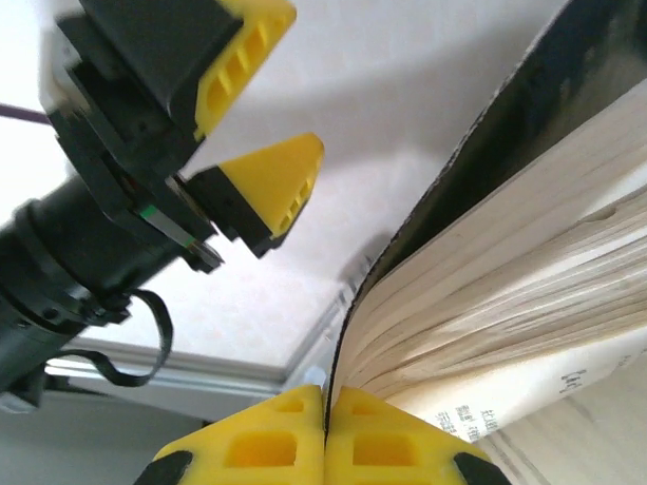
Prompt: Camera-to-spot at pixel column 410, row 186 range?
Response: About 54.6cm

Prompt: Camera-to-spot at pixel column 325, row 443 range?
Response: About 6.7cm

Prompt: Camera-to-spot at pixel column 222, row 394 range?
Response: About 67.0cm

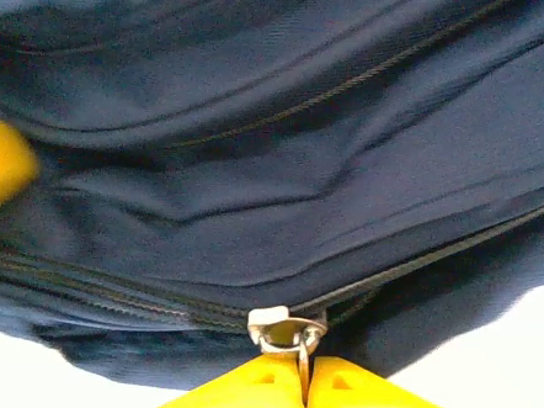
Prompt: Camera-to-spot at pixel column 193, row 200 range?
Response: About 12.4cm

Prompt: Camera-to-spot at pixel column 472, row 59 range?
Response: About 10.1cm

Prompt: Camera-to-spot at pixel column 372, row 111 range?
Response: About 11.1cm

